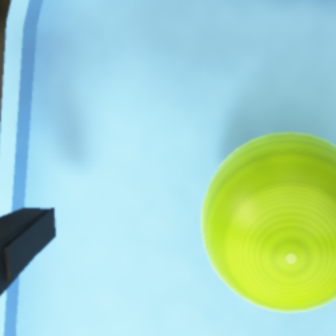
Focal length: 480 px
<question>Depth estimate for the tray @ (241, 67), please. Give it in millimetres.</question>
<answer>129 millimetres</answer>
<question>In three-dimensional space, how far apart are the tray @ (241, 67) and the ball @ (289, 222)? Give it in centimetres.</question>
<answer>5.2 centimetres</answer>
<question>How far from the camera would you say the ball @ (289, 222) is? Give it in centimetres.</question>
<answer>9.5 centimetres</answer>
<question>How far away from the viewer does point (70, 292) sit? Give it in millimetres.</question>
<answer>159 millimetres</answer>
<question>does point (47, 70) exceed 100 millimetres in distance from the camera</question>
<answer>yes</answer>
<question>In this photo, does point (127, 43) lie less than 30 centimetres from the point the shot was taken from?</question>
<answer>yes</answer>
